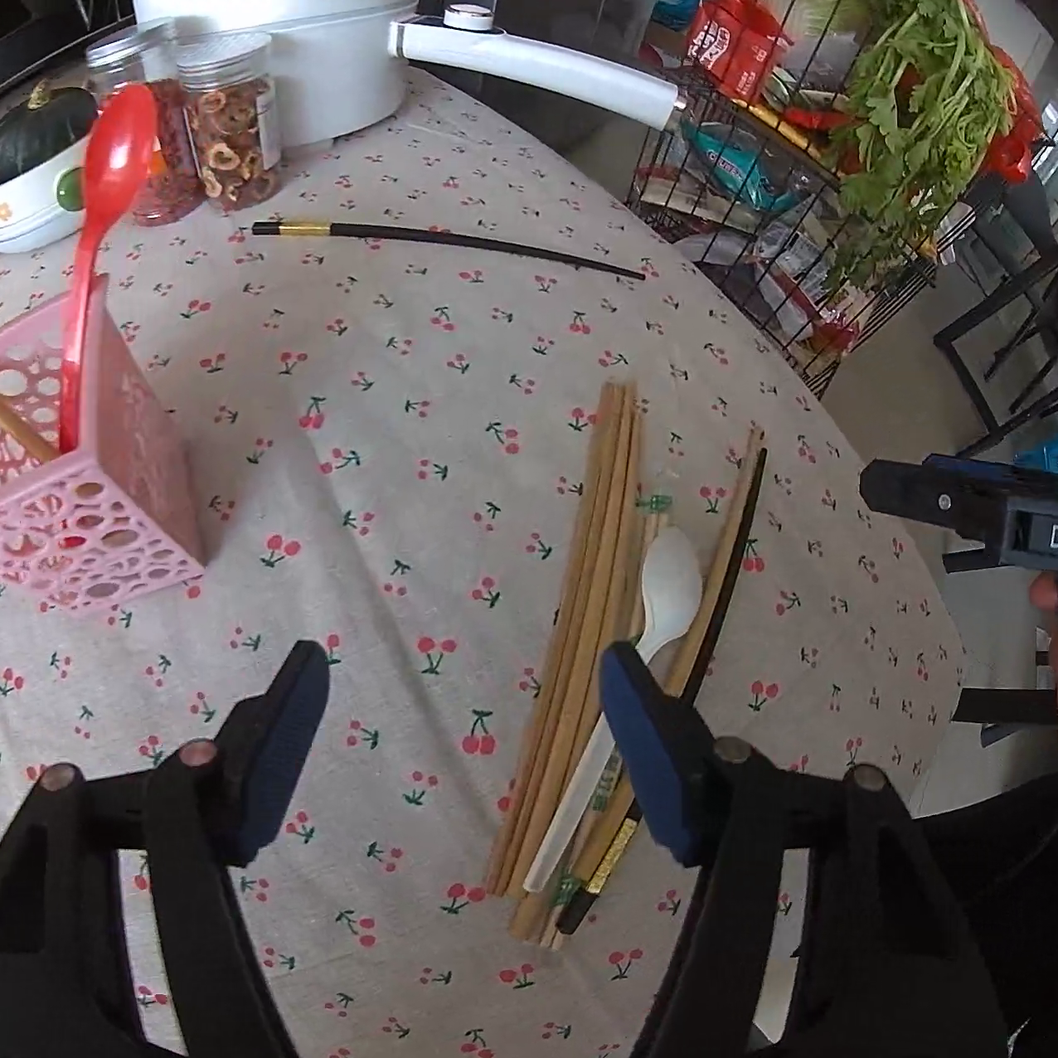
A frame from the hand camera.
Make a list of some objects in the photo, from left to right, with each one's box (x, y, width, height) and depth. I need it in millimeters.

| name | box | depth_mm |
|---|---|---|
| white plastic spoon | [523, 527, 179, 366] | 191 |
| wooden chopstick | [540, 512, 126, 434] | 199 |
| black chopstick | [557, 446, 211, 489] | 146 |
| wooden chopstick | [572, 428, 194, 467] | 154 |
| black wire rack | [627, 2, 346, 395] | 321 |

